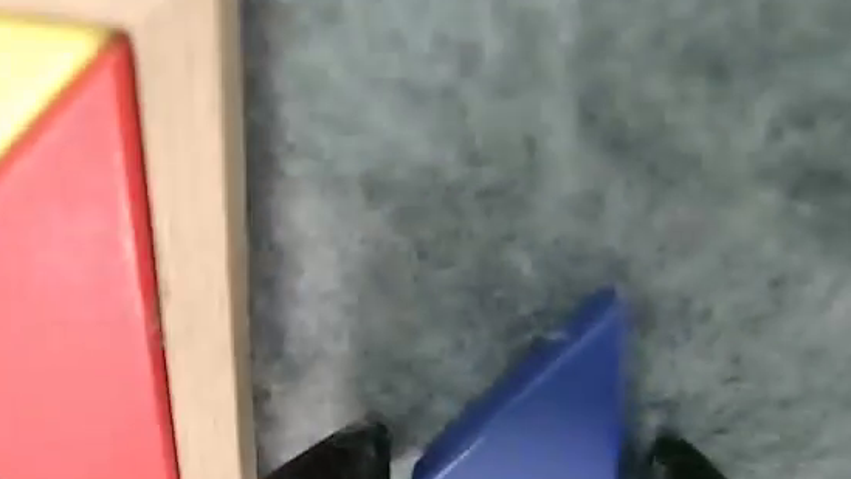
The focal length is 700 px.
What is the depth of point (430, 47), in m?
0.09
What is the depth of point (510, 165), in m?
0.09
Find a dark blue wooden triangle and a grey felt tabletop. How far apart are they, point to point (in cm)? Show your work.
Dark blue wooden triangle: at (543, 434), depth ~ 10.7 cm
Grey felt tabletop: at (558, 110), depth ~ 8.8 cm
Difference in the image plane ~ 4.4 cm
Depth difference = 10.7 - 8.8 = 1.9 cm
Distance = sqrt(difference in the image plane**2 + depth difference**2) = sqrt(4.4**2 + 1.9**2) = 4.8 cm
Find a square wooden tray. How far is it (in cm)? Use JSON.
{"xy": [194, 185], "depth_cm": 8.6}
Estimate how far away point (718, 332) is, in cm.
10.5
